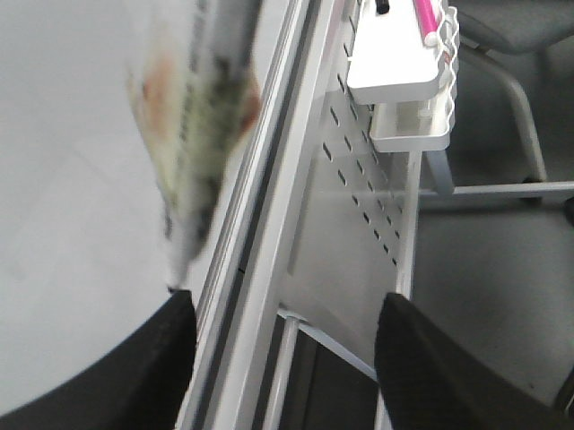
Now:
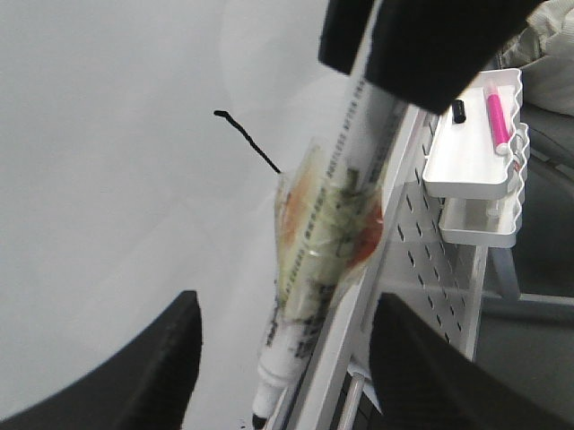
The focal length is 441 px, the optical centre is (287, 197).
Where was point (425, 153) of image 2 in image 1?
[348, 54]
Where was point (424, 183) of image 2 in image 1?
[350, 90]
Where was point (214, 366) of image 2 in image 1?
hidden
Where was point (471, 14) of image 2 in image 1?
moved
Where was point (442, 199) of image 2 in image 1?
[371, 106]
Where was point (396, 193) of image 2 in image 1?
[317, 105]
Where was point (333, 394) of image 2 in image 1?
[262, 351]
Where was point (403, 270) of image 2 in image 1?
[334, 193]
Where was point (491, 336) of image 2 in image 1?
[430, 231]
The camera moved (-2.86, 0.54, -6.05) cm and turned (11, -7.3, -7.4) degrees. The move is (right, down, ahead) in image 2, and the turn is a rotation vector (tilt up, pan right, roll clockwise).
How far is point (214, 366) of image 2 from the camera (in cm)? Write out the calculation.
In image 1: hidden, so can't triangulate
Depth by eye ≈ 22.1 cm
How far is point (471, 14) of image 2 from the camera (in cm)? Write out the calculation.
In image 1: it moved, so can't triangulate
Depth by eye ≈ 8.9 cm
